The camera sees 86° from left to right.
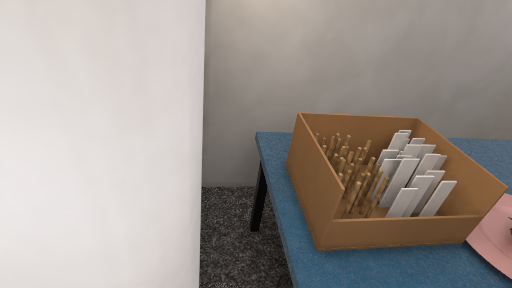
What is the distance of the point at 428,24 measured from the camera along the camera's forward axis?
5.689 feet

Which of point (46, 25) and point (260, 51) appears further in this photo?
point (260, 51)

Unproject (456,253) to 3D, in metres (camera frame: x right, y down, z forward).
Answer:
(0.748, 0.408, 1.026)

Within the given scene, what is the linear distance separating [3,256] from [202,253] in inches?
65.92

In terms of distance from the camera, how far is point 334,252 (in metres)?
0.962

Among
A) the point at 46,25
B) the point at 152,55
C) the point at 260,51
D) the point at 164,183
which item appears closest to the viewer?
the point at 46,25

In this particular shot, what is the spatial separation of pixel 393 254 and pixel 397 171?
300 mm

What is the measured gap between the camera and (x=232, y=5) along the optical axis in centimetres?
151.2

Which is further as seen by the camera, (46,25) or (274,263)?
(274,263)

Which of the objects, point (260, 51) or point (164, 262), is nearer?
point (164, 262)

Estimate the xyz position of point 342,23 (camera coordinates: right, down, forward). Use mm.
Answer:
(520, -724, 1653)

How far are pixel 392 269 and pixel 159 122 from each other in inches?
40.52

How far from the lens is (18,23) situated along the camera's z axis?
108 millimetres

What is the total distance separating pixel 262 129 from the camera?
6.548 feet

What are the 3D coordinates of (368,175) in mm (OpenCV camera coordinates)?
(401, 112, 981)

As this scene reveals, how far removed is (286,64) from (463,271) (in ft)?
4.403

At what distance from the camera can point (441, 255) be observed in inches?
39.76

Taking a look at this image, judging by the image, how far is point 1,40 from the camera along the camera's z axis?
0.362 feet

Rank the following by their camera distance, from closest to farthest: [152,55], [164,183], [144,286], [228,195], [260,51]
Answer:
[152,55], [164,183], [144,286], [260,51], [228,195]

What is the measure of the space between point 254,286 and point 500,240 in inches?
46.74

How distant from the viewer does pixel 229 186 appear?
2.262m

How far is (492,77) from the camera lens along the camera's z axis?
203.2 centimetres

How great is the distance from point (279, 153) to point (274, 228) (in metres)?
0.771
